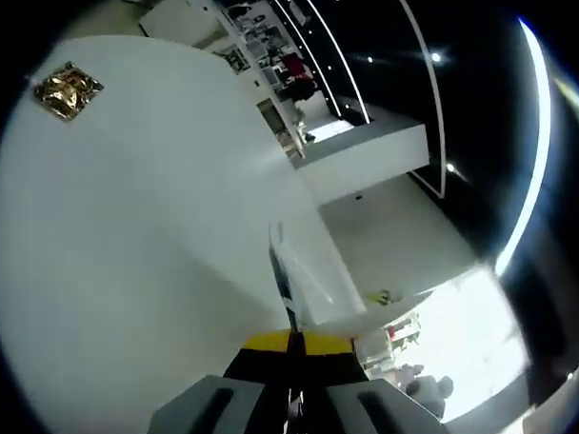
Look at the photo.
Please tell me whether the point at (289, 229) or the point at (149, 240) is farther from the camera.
point at (289, 229)

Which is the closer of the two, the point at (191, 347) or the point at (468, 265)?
point at (191, 347)

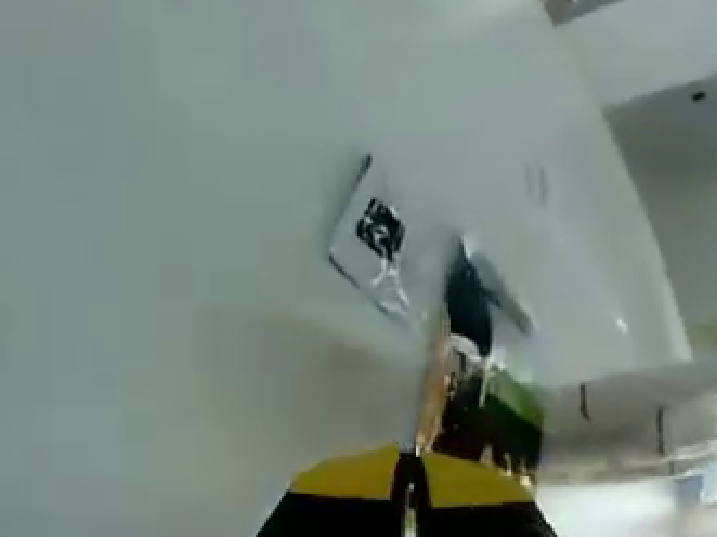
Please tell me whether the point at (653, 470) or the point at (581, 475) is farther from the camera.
point at (581, 475)

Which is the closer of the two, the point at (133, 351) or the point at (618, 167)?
point at (133, 351)

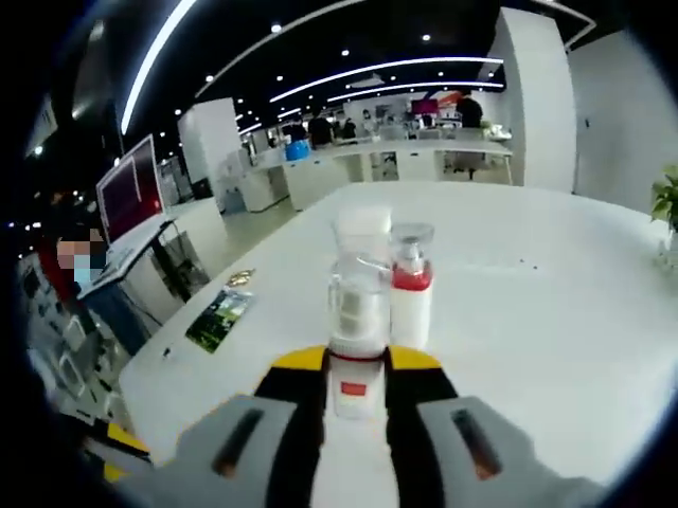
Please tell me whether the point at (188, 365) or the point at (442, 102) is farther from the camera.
point at (442, 102)

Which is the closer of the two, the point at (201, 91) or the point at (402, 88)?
point at (201, 91)

